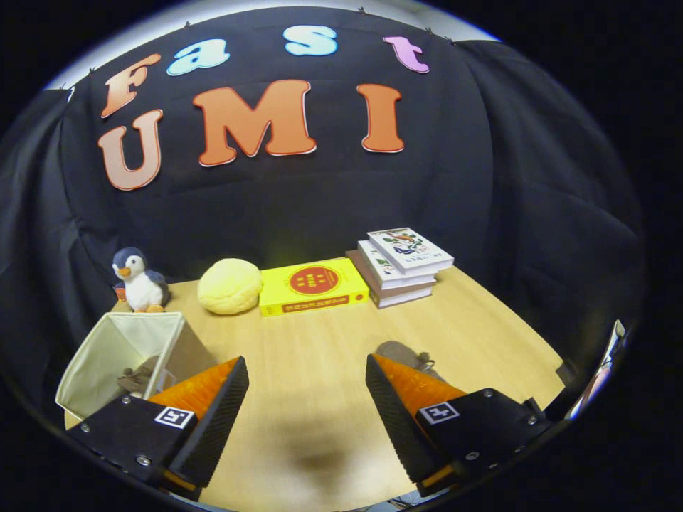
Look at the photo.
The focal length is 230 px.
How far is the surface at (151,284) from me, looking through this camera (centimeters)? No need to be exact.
About 45 cm.
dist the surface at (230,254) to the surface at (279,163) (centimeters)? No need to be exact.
About 38 cm.
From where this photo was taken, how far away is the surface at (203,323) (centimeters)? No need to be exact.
About 44 cm.
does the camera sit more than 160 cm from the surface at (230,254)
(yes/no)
No.
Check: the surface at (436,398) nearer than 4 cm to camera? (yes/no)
No.
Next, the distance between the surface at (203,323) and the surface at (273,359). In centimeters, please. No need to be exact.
About 21 cm.
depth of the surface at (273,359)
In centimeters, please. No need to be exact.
About 37 cm.
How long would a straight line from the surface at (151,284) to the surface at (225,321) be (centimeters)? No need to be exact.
About 24 cm.
